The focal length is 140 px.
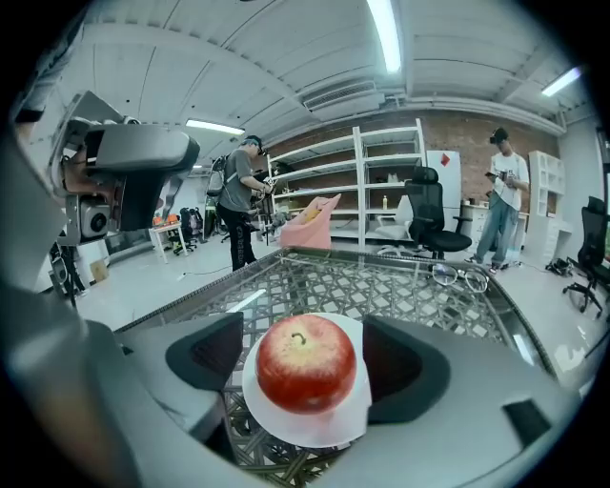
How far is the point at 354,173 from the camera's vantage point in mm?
2375

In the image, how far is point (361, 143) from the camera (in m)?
1.783

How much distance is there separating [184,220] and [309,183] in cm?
316.5

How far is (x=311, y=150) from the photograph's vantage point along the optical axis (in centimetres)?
224.5

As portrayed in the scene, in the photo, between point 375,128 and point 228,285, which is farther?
point 375,128

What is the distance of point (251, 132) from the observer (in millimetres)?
2639

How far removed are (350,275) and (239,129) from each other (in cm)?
300.7

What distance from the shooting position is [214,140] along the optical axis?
8.552 ft

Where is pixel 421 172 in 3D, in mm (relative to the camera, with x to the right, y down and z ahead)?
(1181, -712, 1152)

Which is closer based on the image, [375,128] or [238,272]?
[238,272]

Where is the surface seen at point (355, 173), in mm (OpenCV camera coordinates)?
(892, -1230, 2361)

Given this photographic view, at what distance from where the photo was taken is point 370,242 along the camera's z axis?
218.4 centimetres

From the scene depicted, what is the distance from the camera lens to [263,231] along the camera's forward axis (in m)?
3.296

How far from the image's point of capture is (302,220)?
1.684 metres

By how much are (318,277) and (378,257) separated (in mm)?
167

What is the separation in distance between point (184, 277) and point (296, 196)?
2506 millimetres

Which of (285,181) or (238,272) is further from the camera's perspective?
(285,181)
